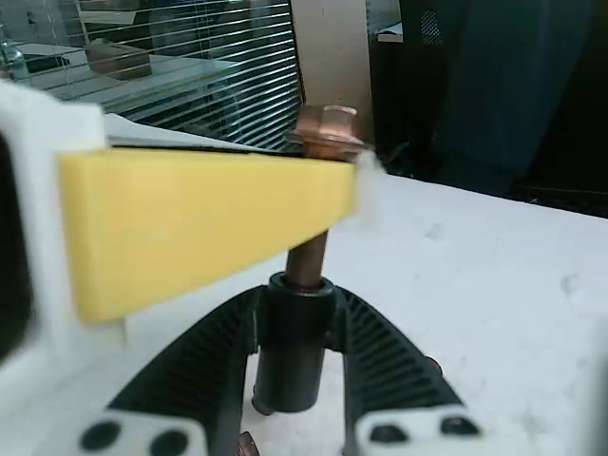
Measured point to point, the sleeve at (294, 370) and the surface at (209, 387) are 0.04 m apart.
Measured from the camera, the surface at (466, 25) sits behind the surface at (351, 381) by 0.43 m.
Between the surface at (481, 95) and the surface at (466, 25), the distance is 0.08 m.
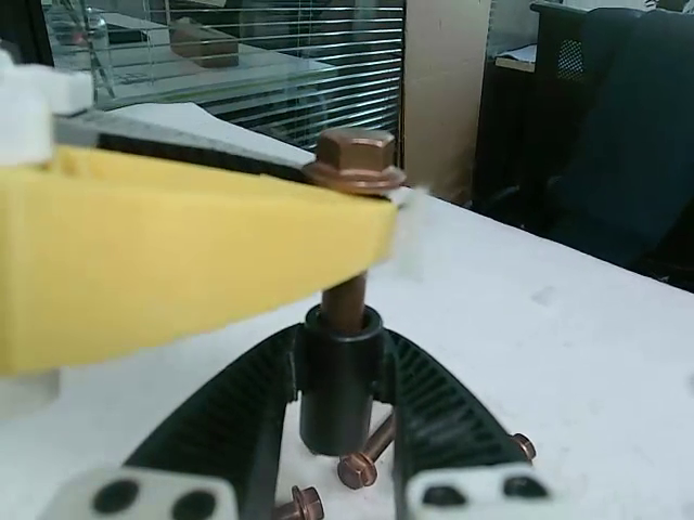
Measured point to point, the black sleeve at (341, 375) and the surface at (645, 410) are 0.28 m apart.
Measured from the camera, the black sleeve at (341, 375) sits behind the surface at (194, 229) by 0.05 m.
Between the surface at (21, 501) and the surface at (383, 216), the distance is 0.24 m.
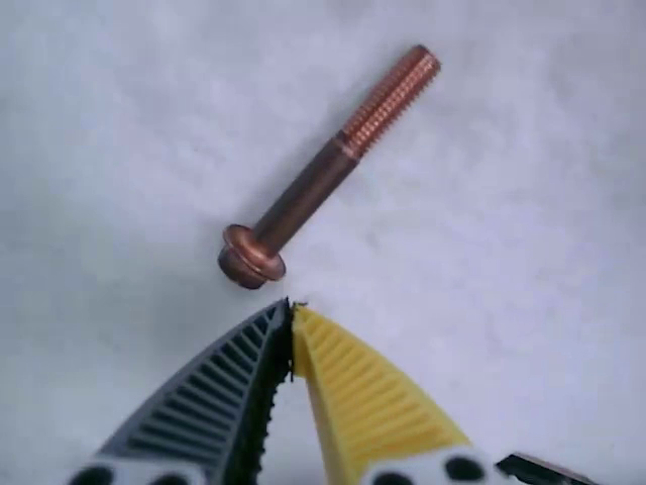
Measured point to point, the surface at (346, 338) and the copper bolt at (320, 179) are 0.04 m apart.
Between the surface at (503, 124) and the surface at (420, 274), the distance is 0.05 m.
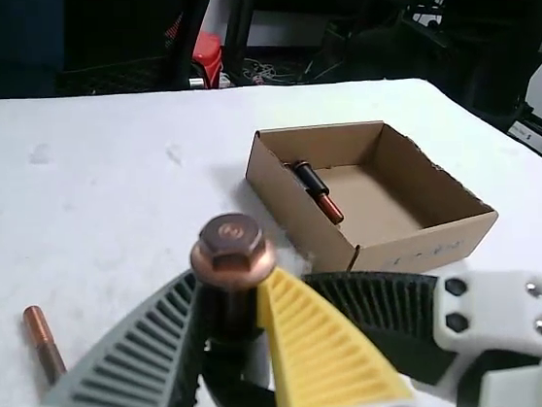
Measured point to point, the surface at (6, 25) and the copper bolt at (231, 252) are 0.42 m apart.
Between the surface at (118, 49) and the surface at (4, 29), the distance is 0.19 m.
